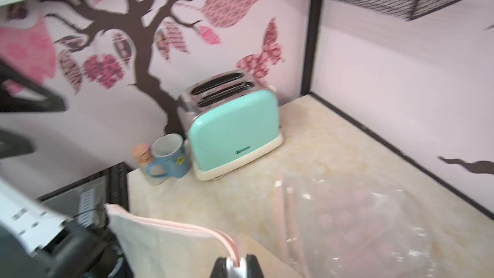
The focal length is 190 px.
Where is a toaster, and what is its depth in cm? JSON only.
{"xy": [227, 110], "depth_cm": 44.3}
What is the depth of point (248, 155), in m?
0.545
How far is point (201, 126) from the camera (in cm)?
44.0
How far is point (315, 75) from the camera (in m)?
0.731
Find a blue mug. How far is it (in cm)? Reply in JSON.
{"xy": [167, 148], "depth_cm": 53.3}
